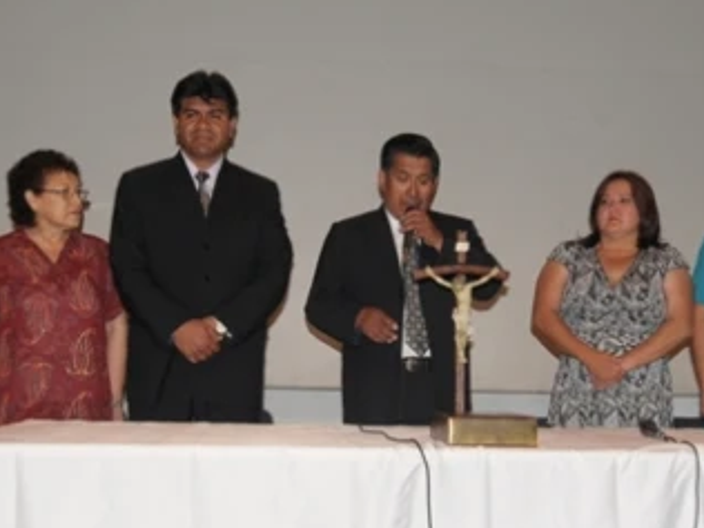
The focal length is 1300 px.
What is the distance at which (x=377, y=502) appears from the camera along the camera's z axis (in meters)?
2.88

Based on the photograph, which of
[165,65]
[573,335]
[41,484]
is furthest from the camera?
[165,65]

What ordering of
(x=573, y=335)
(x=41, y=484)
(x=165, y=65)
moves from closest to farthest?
(x=41, y=484) → (x=573, y=335) → (x=165, y=65)

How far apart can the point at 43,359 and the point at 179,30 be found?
249 centimetres

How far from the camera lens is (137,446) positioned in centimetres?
284

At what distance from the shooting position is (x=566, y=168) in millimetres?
5923

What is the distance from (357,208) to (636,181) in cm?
224

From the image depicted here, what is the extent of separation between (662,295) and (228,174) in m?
1.41

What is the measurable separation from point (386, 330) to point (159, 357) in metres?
0.71

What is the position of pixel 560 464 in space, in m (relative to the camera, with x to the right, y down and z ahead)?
(0.47, 0.45, 2.91)

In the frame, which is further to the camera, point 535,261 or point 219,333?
point 535,261

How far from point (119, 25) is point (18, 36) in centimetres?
44

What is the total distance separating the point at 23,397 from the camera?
377 cm

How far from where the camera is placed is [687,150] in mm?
5978

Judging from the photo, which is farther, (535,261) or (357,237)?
(535,261)

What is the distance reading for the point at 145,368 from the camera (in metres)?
4.03

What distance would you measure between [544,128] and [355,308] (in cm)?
216

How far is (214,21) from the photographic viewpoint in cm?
591

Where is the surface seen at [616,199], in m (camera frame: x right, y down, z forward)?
(0.76, -0.18, 3.76)

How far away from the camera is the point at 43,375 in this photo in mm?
3783

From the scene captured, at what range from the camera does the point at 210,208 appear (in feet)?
13.5

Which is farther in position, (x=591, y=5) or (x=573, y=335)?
(x=591, y=5)

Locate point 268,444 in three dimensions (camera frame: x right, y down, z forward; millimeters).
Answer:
(-186, 403, 2898)
